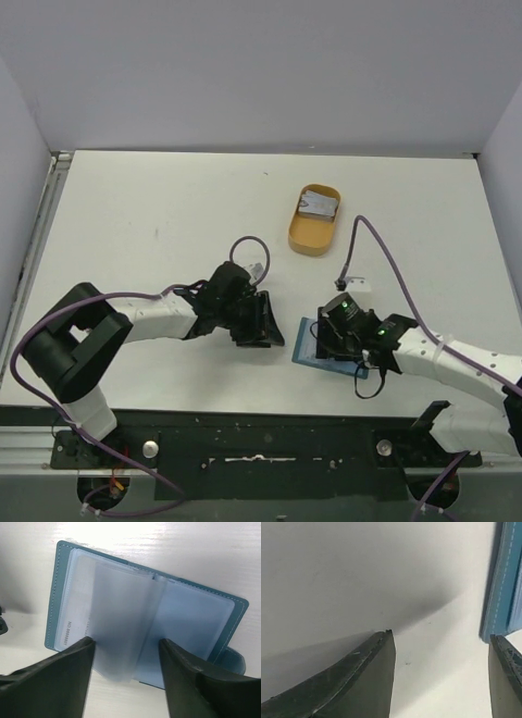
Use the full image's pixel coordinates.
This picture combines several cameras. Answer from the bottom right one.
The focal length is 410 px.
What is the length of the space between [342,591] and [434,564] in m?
0.037

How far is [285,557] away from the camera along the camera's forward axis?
117 millimetres

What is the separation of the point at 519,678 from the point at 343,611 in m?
0.064

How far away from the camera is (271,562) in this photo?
115mm

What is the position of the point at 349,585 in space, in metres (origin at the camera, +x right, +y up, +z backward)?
(-0.013, 0.011, -0.134)

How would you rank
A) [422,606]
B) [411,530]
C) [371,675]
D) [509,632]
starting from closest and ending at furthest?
[371,675] < [411,530] < [422,606] < [509,632]

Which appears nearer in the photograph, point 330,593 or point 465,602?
point 330,593

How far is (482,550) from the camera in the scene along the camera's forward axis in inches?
6.37

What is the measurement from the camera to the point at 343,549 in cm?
12.6

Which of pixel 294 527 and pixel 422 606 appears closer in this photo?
pixel 294 527

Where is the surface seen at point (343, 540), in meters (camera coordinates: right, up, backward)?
(-0.014, 0.024, -0.124)

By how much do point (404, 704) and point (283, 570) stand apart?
0.087 m

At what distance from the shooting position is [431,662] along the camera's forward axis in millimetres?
177

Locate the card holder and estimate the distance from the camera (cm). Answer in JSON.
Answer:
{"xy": [521, 523], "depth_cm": 15.5}

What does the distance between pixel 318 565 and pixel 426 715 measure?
0.100m

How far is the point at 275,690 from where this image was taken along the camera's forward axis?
138 mm

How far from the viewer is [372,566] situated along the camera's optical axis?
0.135 meters

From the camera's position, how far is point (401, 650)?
0.163 m
